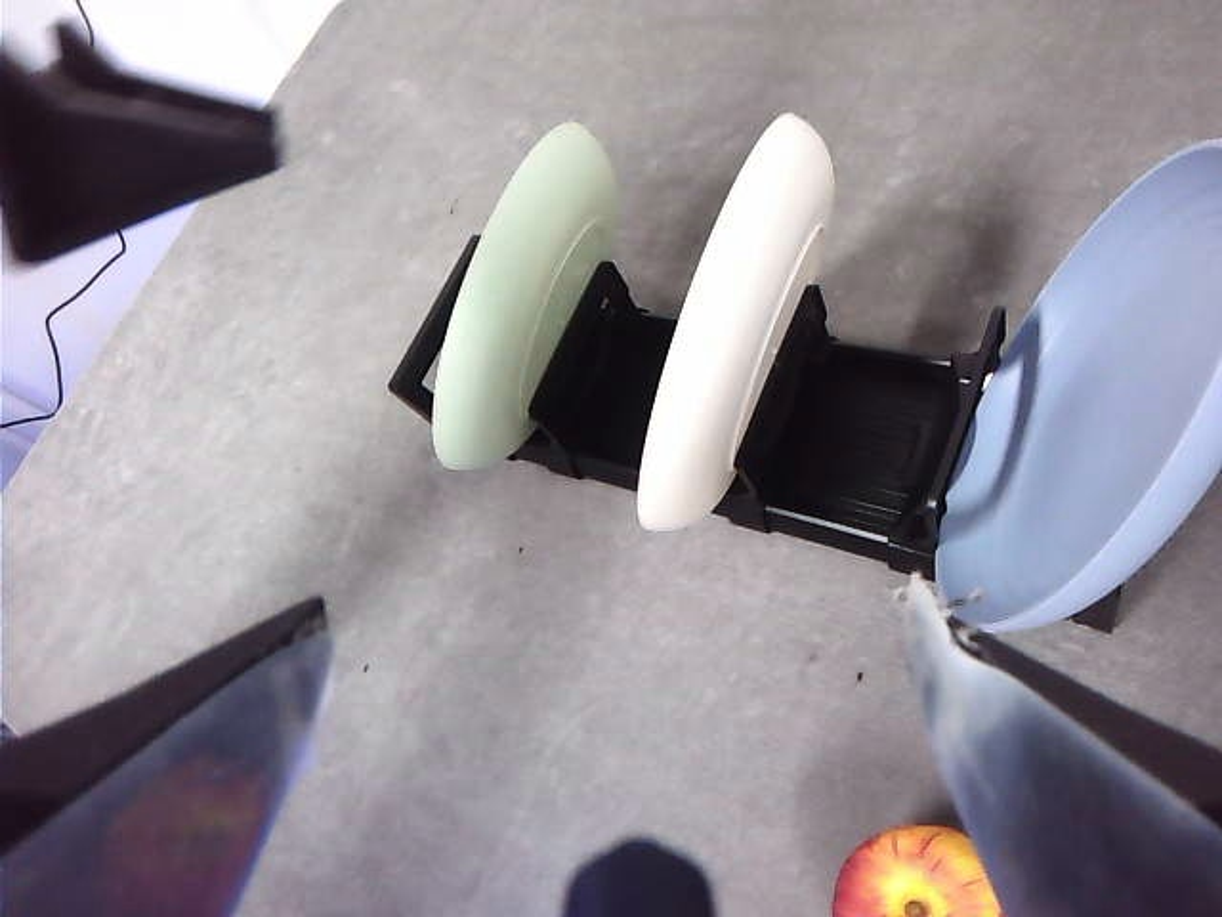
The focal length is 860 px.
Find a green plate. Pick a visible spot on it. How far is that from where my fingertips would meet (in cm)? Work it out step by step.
Where the fingertips would meet: at (625, 621), depth ~ 13.4 cm
Green plate: at (526, 287), depth ~ 39.9 cm
Ahead = object depth - fingertip depth = 39.9 - 13.4 = 26.5 cm
Right of the fingertips ~ -4.6 cm
Down from the fingertips ~ -10.4 cm
Straight-line distance = sqrt(ahead**2 + right**2 + down**2) = sqrt(26.5**2 + (-4.6)**2 + (-10.4)**2) = 28.8 cm
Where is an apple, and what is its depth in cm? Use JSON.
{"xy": [917, 877], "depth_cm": 32.0}
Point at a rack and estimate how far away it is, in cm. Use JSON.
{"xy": [860, 449], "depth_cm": 46.0}
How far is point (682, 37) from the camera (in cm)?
68.9
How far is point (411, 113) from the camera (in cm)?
79.5
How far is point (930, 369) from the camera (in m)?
0.46
